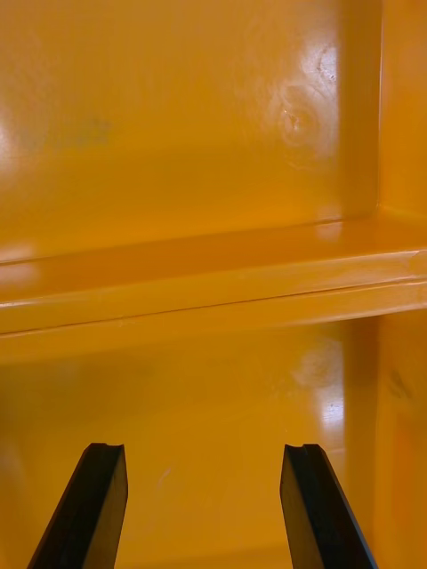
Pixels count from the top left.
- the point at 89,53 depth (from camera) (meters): 0.181
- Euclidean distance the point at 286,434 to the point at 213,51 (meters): 0.255
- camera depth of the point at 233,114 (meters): 0.194
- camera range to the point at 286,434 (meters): 0.262
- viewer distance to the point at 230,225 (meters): 0.212
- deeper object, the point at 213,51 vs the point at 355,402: point at 355,402
